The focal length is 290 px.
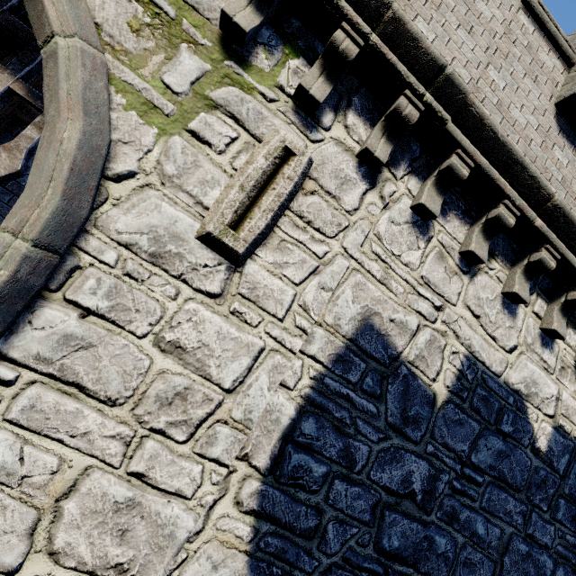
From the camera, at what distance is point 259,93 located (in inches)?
125

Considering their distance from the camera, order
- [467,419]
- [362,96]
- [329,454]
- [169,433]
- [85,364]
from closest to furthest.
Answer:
1. [85,364]
2. [169,433]
3. [329,454]
4. [362,96]
5. [467,419]

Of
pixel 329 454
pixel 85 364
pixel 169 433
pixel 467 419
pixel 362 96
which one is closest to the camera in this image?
pixel 85 364

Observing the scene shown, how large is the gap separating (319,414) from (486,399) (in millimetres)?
2615

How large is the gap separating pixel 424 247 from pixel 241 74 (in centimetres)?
302

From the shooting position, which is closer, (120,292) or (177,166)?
(120,292)

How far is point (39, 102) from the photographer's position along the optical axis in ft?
9.86

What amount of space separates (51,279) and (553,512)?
733 cm

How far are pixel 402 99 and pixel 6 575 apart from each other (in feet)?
19.0

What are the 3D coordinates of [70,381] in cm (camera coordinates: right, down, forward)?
(-185, 79, 246)

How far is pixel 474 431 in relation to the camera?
157 inches

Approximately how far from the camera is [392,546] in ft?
11.3

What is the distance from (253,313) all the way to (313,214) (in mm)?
1326

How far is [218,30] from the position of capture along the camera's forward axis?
3.06 meters

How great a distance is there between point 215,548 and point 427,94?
5410mm

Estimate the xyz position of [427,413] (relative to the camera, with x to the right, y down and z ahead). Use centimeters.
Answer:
(182, 163, 374)

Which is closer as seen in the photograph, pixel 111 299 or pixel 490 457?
pixel 111 299

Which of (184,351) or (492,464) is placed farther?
(492,464)

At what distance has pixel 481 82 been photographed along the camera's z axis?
3.69 meters

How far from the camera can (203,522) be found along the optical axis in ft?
9.11

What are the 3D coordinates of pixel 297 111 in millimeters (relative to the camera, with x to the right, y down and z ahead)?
(109, -2035, 3314)

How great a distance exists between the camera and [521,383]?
4.36 meters

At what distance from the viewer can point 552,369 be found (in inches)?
181
